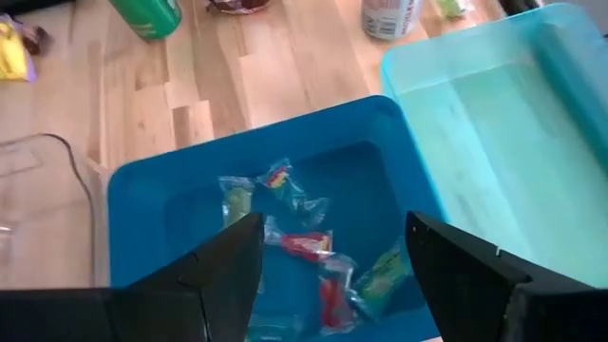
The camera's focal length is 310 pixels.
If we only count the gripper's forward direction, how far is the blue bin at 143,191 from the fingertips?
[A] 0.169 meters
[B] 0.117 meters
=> A
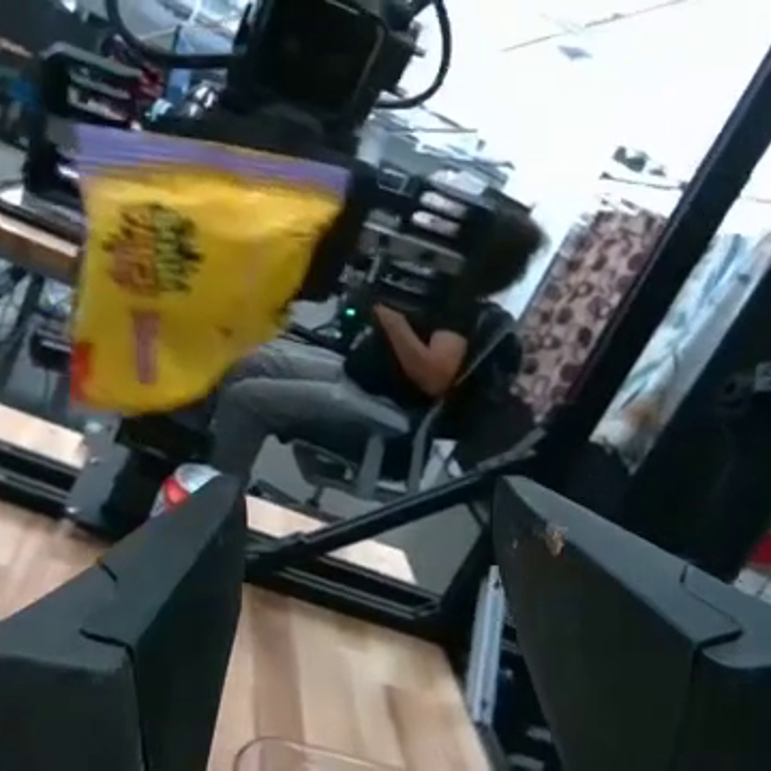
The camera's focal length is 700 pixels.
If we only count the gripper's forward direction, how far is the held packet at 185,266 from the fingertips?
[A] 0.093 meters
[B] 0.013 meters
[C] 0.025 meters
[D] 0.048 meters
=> A
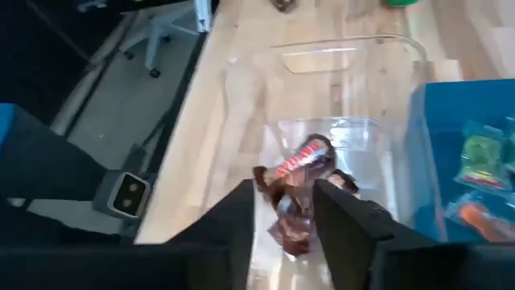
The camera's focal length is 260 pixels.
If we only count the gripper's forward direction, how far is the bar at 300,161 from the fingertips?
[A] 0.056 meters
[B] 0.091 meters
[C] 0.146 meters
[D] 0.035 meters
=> C
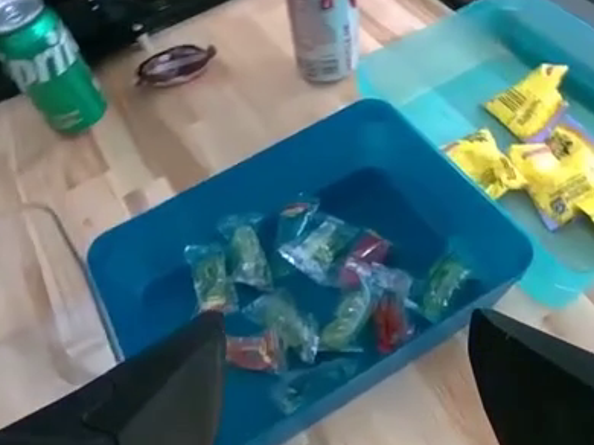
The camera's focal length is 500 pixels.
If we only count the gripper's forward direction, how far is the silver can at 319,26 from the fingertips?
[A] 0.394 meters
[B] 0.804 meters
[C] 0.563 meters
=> A
